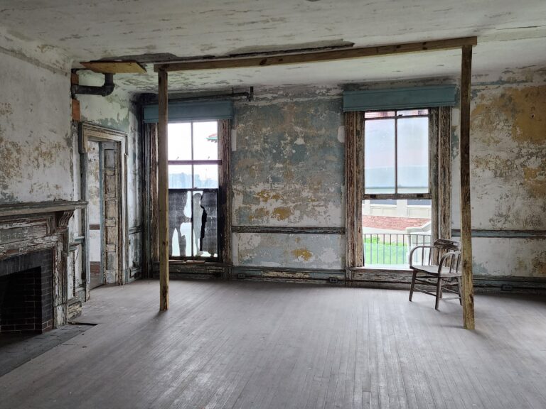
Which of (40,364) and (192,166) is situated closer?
(40,364)

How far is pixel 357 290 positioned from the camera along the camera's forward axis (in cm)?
683

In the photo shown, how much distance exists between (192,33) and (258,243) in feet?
12.4

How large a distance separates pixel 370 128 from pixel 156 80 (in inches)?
128

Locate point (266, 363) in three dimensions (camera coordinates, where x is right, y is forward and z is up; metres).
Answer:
(-0.06, 3.93, -1.37)

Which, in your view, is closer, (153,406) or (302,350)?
(153,406)

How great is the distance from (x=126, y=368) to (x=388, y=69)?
4.87 metres

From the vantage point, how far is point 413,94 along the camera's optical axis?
264 inches

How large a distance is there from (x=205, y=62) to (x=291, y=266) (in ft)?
11.4

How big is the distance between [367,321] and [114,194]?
4.24 metres

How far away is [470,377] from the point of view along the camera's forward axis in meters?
3.72

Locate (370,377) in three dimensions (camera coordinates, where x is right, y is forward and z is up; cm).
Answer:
(76, 368, -137)

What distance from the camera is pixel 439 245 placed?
6335 mm

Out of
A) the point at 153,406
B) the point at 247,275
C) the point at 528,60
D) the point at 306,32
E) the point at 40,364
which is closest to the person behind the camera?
the point at 153,406

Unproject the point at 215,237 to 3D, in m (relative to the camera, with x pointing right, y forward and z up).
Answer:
(-0.96, 7.58, -0.55)

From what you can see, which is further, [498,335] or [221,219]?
[221,219]

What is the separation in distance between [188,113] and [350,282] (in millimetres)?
3735

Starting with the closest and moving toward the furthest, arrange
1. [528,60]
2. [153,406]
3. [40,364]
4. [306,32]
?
[153,406] < [40,364] < [306,32] < [528,60]

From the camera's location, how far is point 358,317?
5400 millimetres

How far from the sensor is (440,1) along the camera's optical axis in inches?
152

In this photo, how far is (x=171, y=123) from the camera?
25.0 ft

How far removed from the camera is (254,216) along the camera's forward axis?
291 inches

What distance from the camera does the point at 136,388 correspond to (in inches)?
133
